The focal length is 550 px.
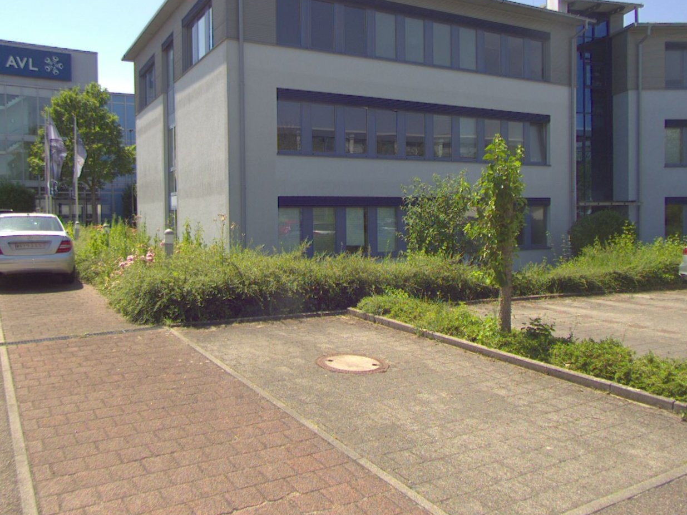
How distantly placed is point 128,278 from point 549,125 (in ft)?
65.3

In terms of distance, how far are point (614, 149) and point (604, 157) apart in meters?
0.65

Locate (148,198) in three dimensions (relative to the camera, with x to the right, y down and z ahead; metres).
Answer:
(-9.11, -2.62, 24.84)

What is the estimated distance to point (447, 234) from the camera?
1239 centimetres

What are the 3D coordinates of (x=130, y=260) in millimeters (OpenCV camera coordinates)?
(-3621, 63, 9051)

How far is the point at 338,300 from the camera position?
8.88 metres

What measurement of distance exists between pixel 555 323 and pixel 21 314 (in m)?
7.61

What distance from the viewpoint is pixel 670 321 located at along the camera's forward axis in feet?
29.6

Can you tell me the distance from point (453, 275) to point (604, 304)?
2.64 meters

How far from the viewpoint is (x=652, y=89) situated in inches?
972

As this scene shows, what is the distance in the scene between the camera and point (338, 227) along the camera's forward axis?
59.1 feet

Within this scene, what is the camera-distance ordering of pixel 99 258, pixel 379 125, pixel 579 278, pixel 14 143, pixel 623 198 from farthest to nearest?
pixel 14 143, pixel 623 198, pixel 379 125, pixel 579 278, pixel 99 258

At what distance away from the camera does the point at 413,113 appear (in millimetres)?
19538

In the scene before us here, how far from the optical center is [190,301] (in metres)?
7.21

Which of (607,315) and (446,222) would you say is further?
(446,222)

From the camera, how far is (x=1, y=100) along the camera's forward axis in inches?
1662

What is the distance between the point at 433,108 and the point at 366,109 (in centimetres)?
273

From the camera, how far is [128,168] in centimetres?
3791

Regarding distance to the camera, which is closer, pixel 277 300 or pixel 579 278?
pixel 277 300

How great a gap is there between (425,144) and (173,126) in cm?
987

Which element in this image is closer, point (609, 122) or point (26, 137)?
point (609, 122)

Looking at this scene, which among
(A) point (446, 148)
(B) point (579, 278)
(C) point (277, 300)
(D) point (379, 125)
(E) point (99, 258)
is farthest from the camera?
(A) point (446, 148)

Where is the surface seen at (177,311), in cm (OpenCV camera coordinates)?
(-219, 69, 713)
